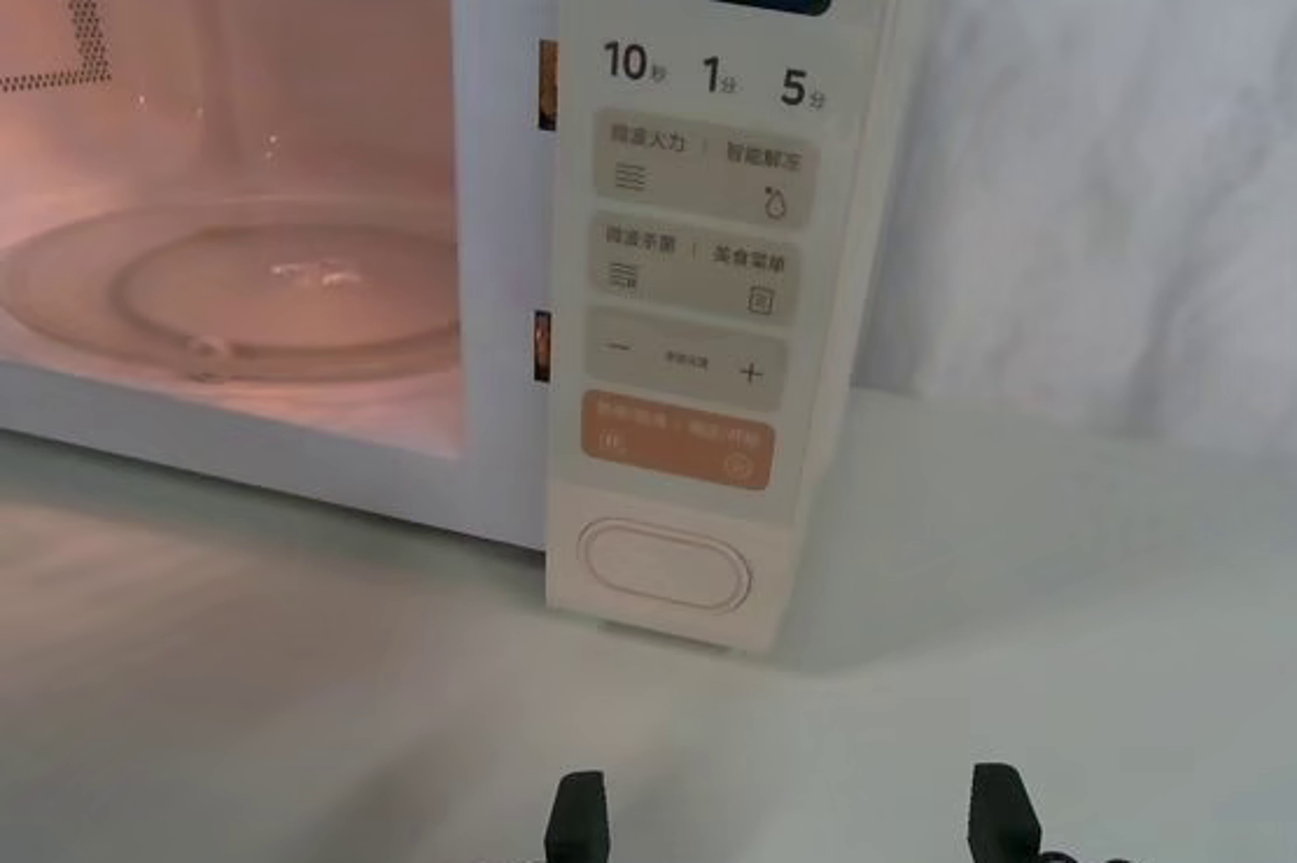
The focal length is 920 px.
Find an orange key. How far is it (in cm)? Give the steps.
Location: (677, 444)
Endpoints: (581, 421), (771, 460)
Span in the image = √((771 − 581)² + (460 − 421)²) = 194 px
True span ≈ 5.8 cm
Distance from the camera = focal length × true span ÷ span in the image = 920 × 5.8 ÷ 194 = 27.5 cm
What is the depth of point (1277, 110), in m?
0.504
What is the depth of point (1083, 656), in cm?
35.5
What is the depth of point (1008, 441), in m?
0.505
